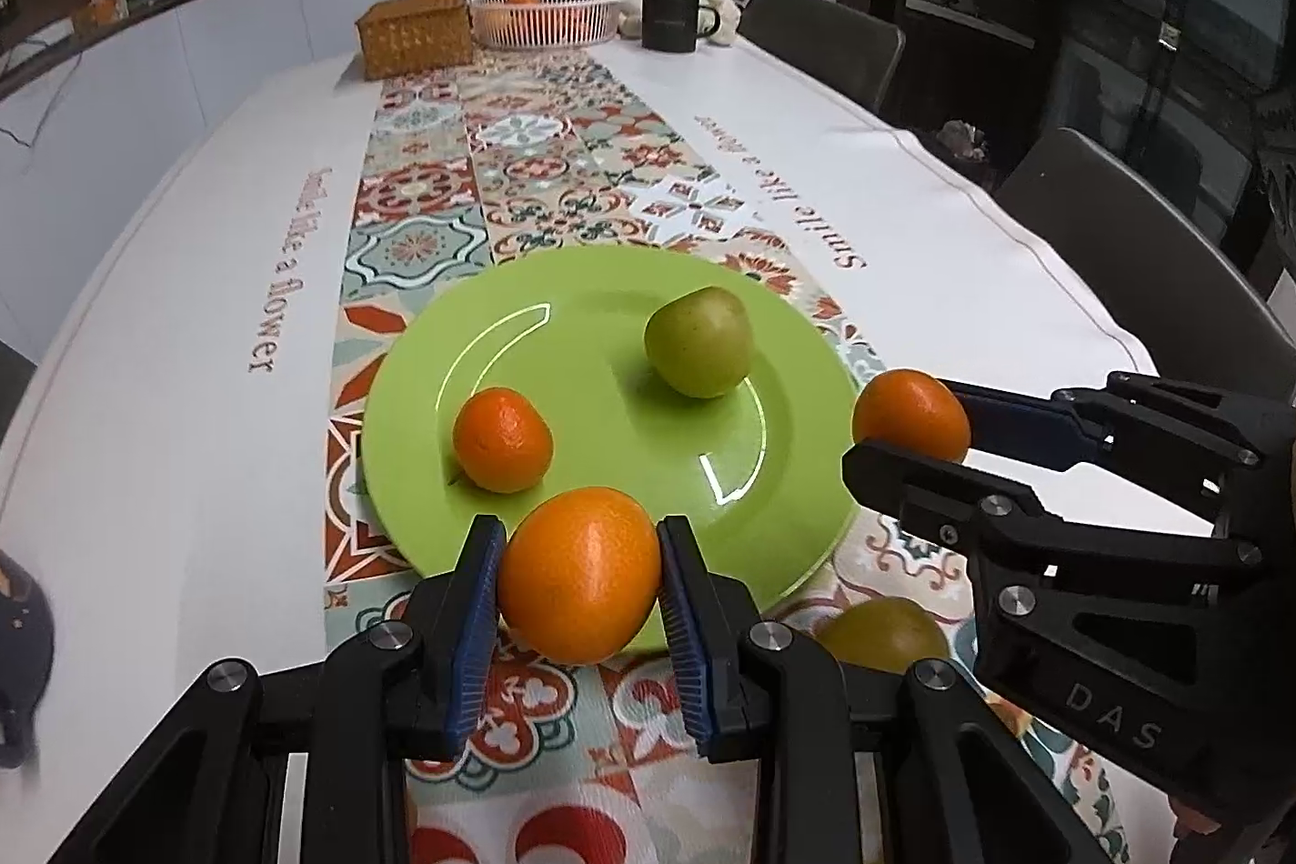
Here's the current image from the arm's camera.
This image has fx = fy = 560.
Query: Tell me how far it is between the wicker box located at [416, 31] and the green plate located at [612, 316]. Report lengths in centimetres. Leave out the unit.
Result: 62.1
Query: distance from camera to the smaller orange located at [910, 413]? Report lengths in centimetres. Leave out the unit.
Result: 12.6
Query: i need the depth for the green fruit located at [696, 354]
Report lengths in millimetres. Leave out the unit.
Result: 229
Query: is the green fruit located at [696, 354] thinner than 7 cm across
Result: yes
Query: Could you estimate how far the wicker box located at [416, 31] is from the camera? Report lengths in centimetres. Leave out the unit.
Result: 63.4
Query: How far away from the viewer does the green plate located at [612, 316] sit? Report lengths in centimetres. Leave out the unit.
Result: 29.2
